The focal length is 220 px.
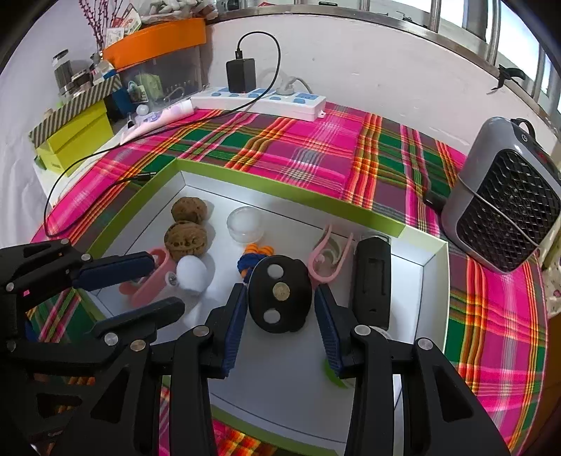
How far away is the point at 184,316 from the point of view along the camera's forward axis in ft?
0.422

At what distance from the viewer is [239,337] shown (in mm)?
90

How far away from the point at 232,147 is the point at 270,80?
31.0 centimetres

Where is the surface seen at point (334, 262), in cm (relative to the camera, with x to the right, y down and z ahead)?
(3.6, 1.7, 13.5)

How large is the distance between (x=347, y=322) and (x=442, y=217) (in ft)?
0.529

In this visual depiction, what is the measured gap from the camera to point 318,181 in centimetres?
20.8

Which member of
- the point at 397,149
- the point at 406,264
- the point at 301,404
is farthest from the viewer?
the point at 397,149

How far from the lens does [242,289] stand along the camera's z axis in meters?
0.111

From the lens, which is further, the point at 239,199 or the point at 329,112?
the point at 329,112

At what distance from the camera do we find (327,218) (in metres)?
0.156

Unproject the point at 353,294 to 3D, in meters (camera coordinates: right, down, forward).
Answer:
(0.046, 0.036, 0.124)

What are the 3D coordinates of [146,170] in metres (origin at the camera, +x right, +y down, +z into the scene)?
(-0.169, -0.082, 0.228)

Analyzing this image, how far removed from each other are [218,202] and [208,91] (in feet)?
1.055

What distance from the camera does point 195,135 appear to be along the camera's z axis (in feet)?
0.905

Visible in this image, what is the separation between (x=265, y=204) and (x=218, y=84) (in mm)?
515

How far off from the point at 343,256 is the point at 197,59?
1.878ft

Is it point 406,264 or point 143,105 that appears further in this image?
point 143,105

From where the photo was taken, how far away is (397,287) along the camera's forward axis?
0.454 feet

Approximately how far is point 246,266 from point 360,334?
83 millimetres

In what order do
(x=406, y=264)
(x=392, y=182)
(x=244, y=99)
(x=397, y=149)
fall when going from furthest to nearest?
(x=244, y=99), (x=397, y=149), (x=392, y=182), (x=406, y=264)

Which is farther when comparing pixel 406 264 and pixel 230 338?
pixel 406 264

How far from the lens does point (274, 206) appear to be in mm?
171

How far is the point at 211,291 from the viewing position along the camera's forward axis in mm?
140
